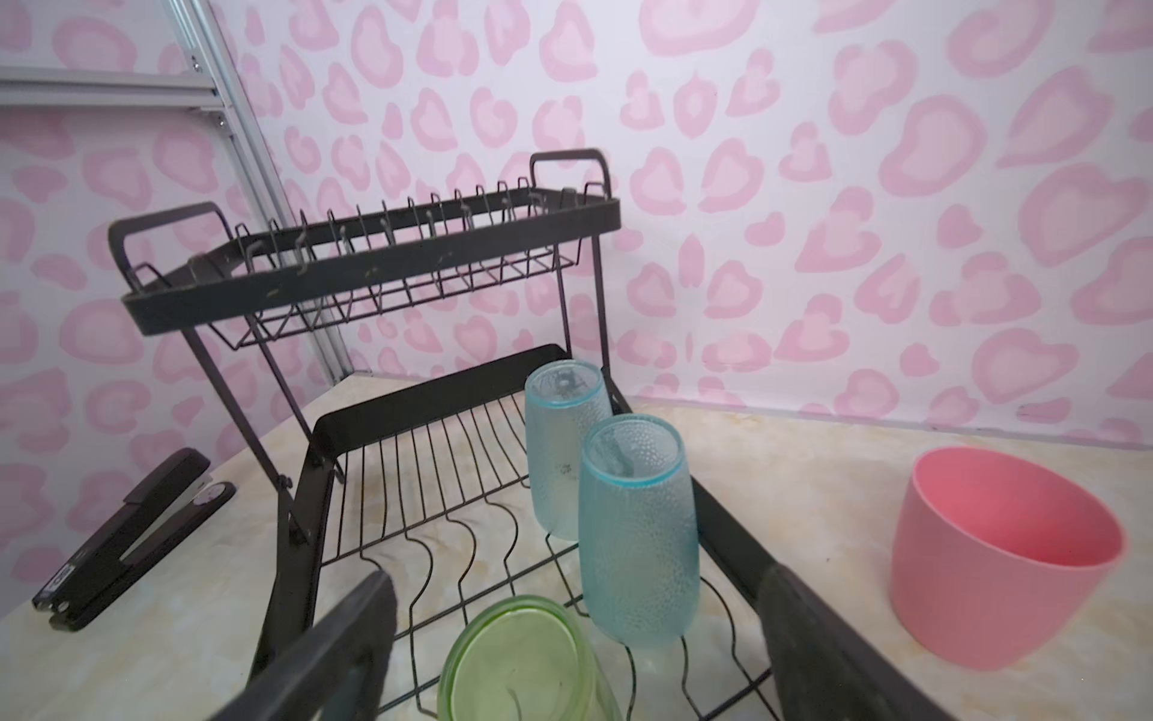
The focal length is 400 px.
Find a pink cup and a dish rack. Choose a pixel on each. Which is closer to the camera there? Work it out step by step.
Pink cup: pixel (1018, 566), depth: about 18.7 cm
Dish rack: pixel (410, 499), depth: about 38.7 cm
Compare the depths: 18.7 < 38.7
Answer: pink cup
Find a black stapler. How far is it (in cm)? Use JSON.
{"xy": [142, 532], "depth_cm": 37.6}
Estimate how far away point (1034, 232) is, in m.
0.34
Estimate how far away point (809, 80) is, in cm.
35.1
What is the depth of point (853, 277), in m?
0.40
